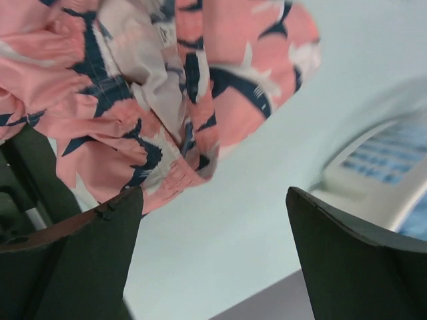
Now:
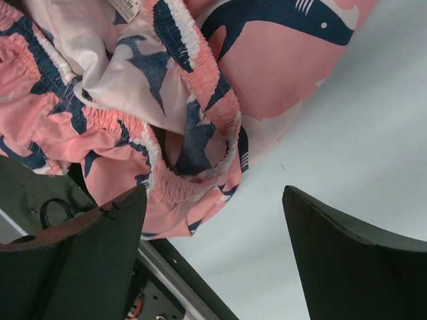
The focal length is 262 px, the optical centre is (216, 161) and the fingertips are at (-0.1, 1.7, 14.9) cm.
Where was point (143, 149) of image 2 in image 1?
[151, 146]
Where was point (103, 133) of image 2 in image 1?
[117, 124]
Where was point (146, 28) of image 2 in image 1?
[179, 64]
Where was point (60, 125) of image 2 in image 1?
[79, 104]
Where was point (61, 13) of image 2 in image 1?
[141, 31]
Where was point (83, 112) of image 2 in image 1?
[115, 103]
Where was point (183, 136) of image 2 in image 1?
[181, 144]
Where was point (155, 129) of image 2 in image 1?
[169, 134]
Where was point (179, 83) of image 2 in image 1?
[185, 108]
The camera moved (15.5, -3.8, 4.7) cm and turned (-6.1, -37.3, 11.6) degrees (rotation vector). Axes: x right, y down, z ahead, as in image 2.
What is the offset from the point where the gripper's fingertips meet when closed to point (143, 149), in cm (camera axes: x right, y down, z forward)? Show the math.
Same point in image 1: (151, 146)
Lens distortion: small
With the camera's turn undone = (151, 146) rotated by (6.1, 37.3, -11.6) degrees = (323, 111)
Shift in x = 323 − 143 = 180 px
Pixels from centre = 323 − 216 = 107 px
Depth = (focal length × move right − pixels from centre × move ahead) / shift = (262 × 15.5 − 107 × 4.7) / 180 = (4061 − 502.9) / 180 = 3558.1 / 180 = 19.8 cm
Right of the camera = (x − centre x) × depth / focal length = (143 − 216) × 19.8 / 262 = -5.5 cm
Down from the camera = (y − centre y) × depth / focal length = (149 − 161) × 19.8 / 262 = -0.9 cm
Offset = (right, down, depth) − fingertips = (-5.5, -0.9, 19.8) − (-0.1, 1.7, 14.9) = (-5.4, -2.6, 4.9) cm
Would the fingertips close on that exact spot? no
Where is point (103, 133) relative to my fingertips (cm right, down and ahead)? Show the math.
Same point in image 1: (117, 124)
Lens distortion: small
With the camera's turn undone = (117, 124) rotated by (6.1, 37.3, -11.6) degrees = (284, 99)
Shift in x = 284 − 103 = 181 px
Pixels from centre = 284 − 216 = 68 px
Depth = (focal length × move right − pixels from centre × move ahead) / shift = (262 × 15.5 − 68 × 4.7) / 181 = (4061 − 319.6) / 181 = 3741.4 / 181 = 20.7 cm
Right of the camera = (x − centre x) × depth / focal length = (103 − 216) × 20.7 / 262 = -8.9 cm
Down from the camera = (y − centre y) × depth / focal length = (133 − 161) × 20.7 / 262 = -2.2 cm
Offset = (right, down, depth) − fingertips = (-8.9, -2.2, 20.7) − (-0.1, 1.7, 14.9) = (-8.8, -3.9, 5.8) cm
Would the fingertips close on that exact spot? no
